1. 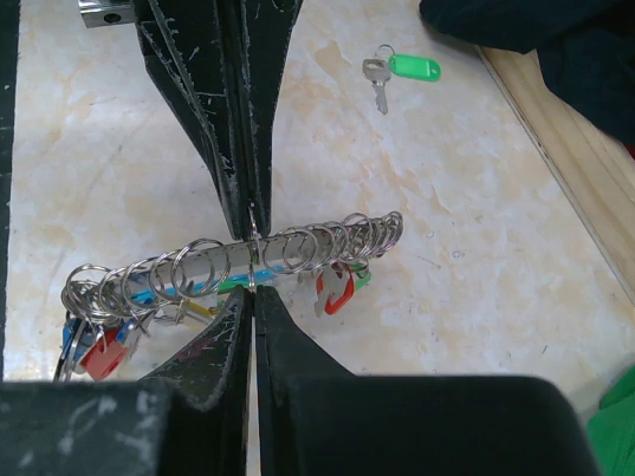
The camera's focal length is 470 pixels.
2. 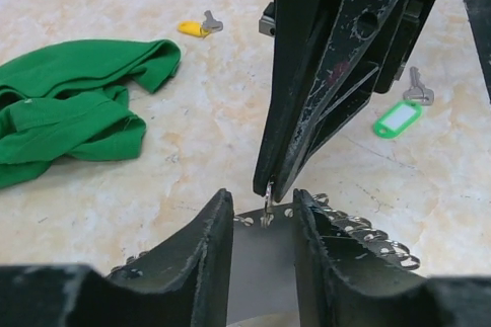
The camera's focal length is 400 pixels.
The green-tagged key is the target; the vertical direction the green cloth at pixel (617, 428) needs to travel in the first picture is up.
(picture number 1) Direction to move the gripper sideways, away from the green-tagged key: left.
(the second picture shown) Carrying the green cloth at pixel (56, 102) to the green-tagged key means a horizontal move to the right in the frame.
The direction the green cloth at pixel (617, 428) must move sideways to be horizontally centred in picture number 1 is left.
